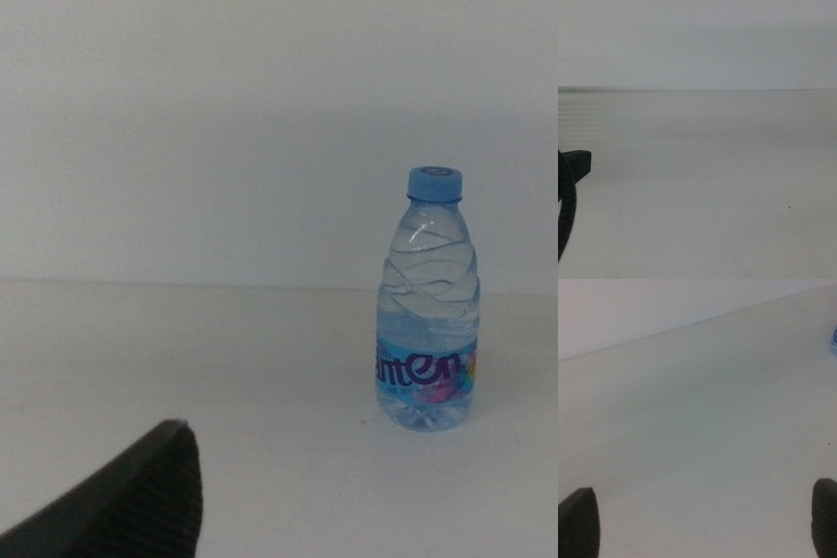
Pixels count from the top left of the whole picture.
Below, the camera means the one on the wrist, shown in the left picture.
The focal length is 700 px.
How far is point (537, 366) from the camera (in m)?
0.55
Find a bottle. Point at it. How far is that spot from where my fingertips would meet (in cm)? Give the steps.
Where the fingertips would meet: at (414, 464), depth: about 11.9 cm
Bottle: at (425, 310), depth: about 43.3 cm
Ahead = object depth - fingertip depth = 43.3 - 11.9 = 31.4 cm
Right of the fingertips: about 2.4 cm
Down from the fingertips: about -1.1 cm
Distance = sqrt(ahead^2 + right^2 + down^2) = sqrt(31.4^2 + 2.4^2 + (-1.1)^2) = 31.5 cm
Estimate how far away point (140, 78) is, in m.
0.61
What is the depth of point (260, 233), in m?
0.67
